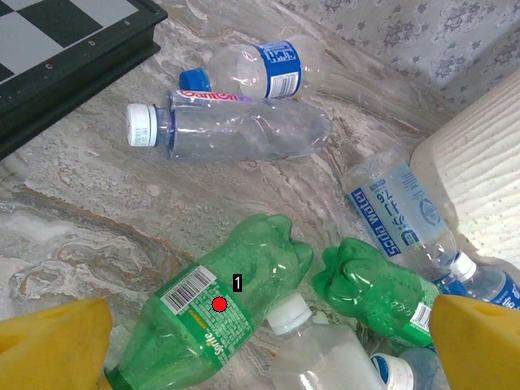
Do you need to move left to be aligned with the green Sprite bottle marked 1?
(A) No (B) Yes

(B) Yes

